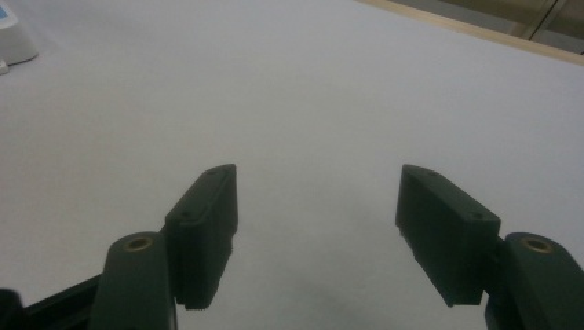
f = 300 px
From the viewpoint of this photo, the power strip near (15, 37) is 228 millimeters away.
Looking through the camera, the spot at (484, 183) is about 196 millimeters away.
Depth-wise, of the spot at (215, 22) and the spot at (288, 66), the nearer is the spot at (288, 66).
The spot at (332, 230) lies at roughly 165 millimeters from the camera.
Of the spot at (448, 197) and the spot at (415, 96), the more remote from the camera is the spot at (415, 96).
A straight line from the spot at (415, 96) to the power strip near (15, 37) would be 318 millimeters long.
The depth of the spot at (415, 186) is 89 millimeters.
